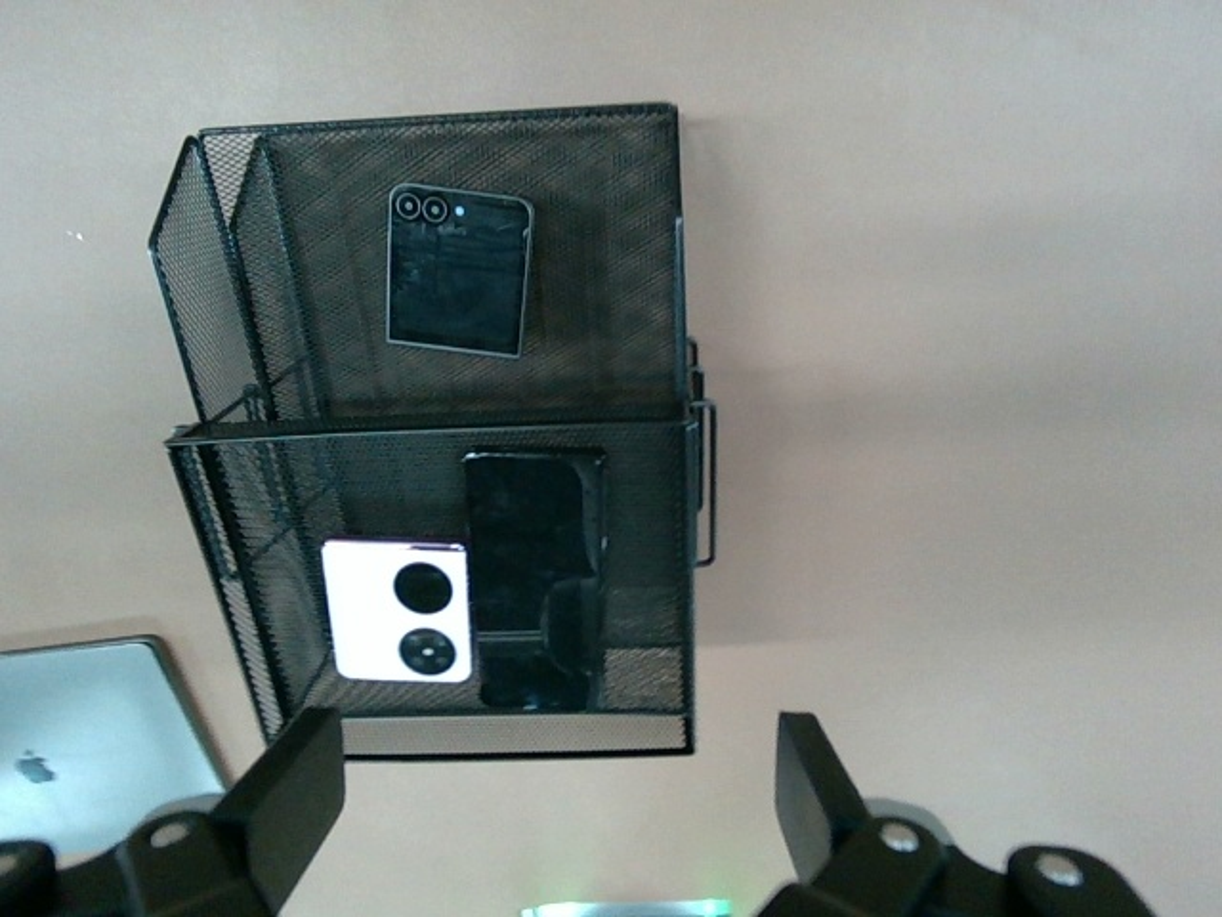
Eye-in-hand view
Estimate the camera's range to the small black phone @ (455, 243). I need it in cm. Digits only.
38.0

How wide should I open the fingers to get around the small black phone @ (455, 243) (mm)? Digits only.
73

